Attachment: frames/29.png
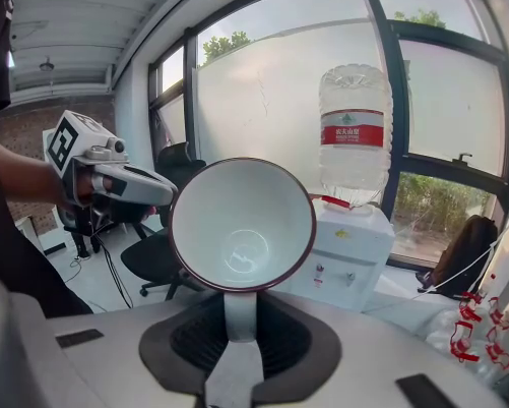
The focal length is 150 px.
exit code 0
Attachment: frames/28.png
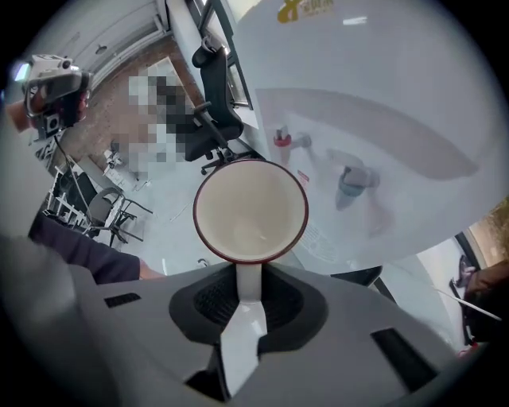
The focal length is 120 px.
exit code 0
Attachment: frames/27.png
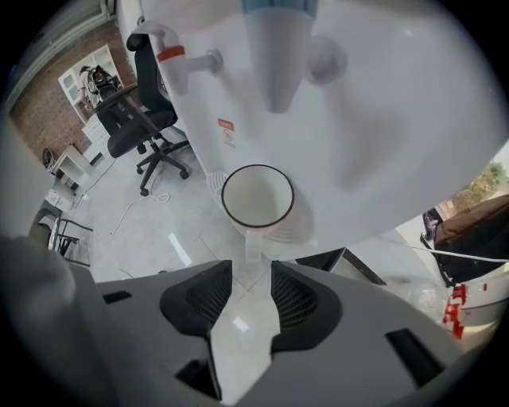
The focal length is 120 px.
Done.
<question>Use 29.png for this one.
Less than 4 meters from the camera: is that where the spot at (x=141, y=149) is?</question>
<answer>Yes.</answer>
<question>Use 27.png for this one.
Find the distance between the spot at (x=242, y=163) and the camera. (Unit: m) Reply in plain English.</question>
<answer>It's 0.169 meters away.</answer>
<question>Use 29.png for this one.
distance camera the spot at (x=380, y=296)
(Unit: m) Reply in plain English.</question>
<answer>About 0.645 meters.</answer>
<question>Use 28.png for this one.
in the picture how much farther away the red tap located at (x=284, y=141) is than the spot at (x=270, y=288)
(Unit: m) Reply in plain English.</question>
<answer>About 0.073 meters further away.</answer>
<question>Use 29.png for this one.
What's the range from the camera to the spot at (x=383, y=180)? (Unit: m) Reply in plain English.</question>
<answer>0.404 meters.</answer>
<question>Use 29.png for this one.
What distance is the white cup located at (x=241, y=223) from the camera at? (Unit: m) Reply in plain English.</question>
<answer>0.103 meters or so.</answer>
